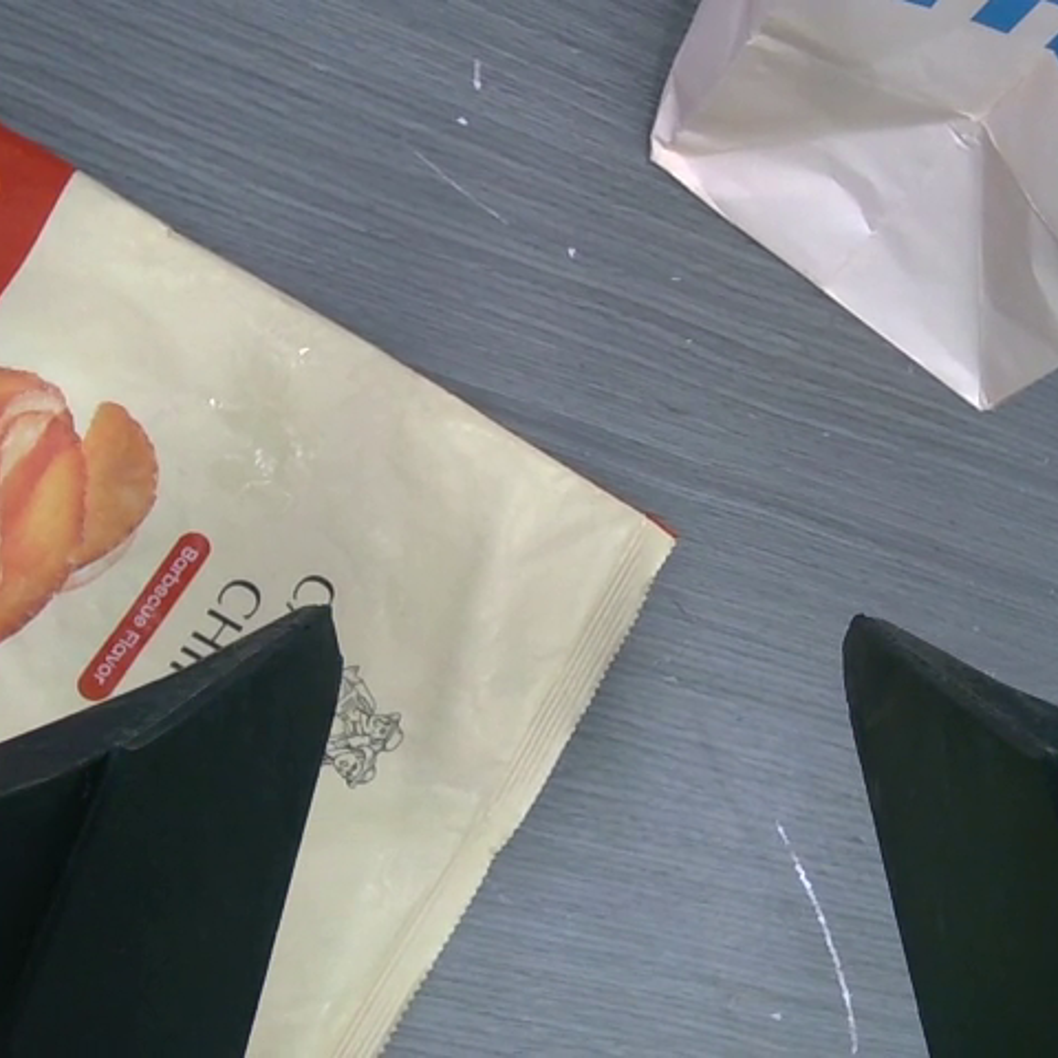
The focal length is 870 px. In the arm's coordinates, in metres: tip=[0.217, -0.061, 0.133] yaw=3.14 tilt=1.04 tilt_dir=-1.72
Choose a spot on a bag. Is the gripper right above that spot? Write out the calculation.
Bag: pixel (1001, 177)
Where the gripper would land: (500, 638)
Offset right in the image ≈ 0.128 m
Offset up in the image ≈ 0.129 m
Image right, in the arm's axes = (cos(yaw), sin(yaw)) = (cos(3.14), sin(3.14)) = (-1.000, 0.002)
Image up, in the arm's axes = (-sin(yaw), cos(yaw)) = (-0.002, -1.000)
Move = offset right × image right + offset up × image up = 0.128 × (-1.000, 0.002) + 0.129 × (-0.002, -1.000) = (-0.128, -0.129) m
New position = tip + move = (0.217, -0.061) + (-0.128, -0.129) = (0.089, -0.190) m
Distance to move = √((-0.128)² + (-0.129)²) = 0.182 m
Lined up (within 0.02 m)? 0.182 ≥ 0.02, so no
